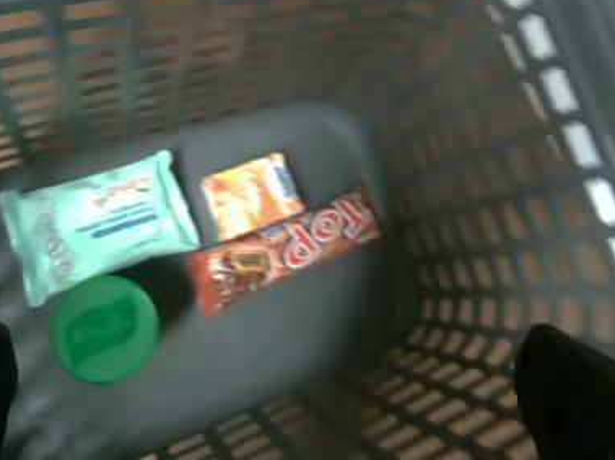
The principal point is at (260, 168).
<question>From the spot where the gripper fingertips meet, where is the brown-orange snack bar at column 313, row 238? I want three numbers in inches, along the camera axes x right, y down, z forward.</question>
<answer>[1.8, 1.0, 13.9]</answer>
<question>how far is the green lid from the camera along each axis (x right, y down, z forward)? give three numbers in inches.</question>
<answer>[-3.8, 3.8, 12.9]</answer>
